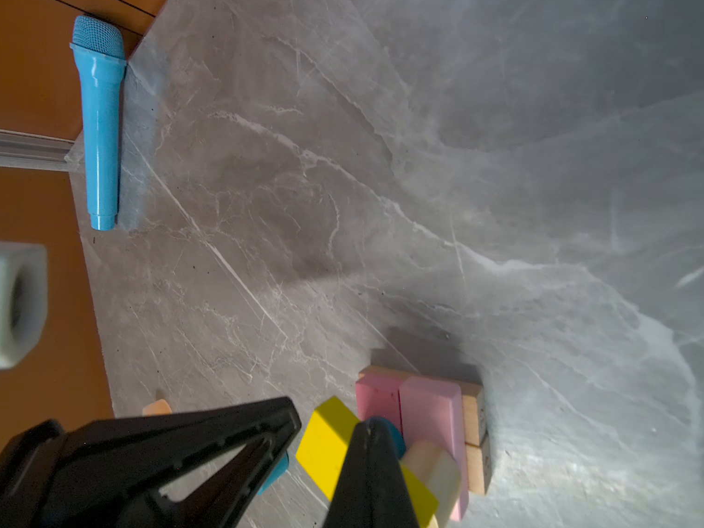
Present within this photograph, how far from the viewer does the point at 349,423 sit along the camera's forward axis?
140 millimetres

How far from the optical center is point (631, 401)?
128 mm

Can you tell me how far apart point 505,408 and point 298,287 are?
16.0cm

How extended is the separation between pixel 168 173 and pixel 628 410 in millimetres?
423

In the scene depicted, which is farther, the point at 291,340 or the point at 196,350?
the point at 196,350

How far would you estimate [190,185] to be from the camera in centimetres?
33.2

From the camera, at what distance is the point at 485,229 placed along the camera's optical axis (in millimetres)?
158

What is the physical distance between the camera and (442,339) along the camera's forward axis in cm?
17.9

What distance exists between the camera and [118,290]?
490 mm

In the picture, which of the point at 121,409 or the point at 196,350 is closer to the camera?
the point at 196,350

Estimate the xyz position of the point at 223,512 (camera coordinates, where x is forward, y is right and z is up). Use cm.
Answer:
(13.0, -5.1, -9.3)

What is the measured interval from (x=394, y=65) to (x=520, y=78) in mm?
71

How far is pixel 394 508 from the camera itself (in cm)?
6.3

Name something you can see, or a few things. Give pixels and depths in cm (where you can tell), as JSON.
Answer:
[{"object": "pale cylinder", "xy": [436, 469], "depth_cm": 14.1}, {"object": "blue cylinder", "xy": [396, 435]}]

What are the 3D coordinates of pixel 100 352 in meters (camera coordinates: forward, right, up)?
(0.580, -0.441, -0.146)

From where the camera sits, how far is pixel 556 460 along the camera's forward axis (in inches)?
5.87

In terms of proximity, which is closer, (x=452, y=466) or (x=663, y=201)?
(x=663, y=201)

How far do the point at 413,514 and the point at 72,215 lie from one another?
74.8 centimetres
